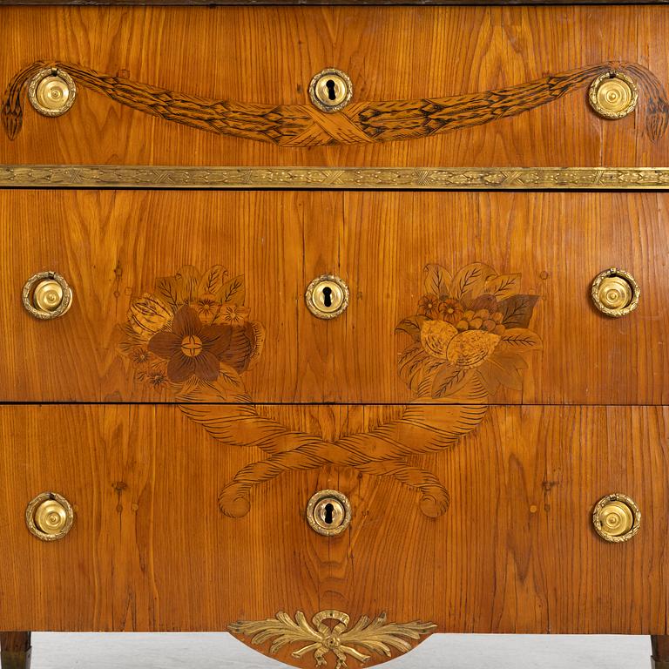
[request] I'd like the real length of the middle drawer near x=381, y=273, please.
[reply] about 0.74 m
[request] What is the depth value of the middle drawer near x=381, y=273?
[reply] about 1.47 m
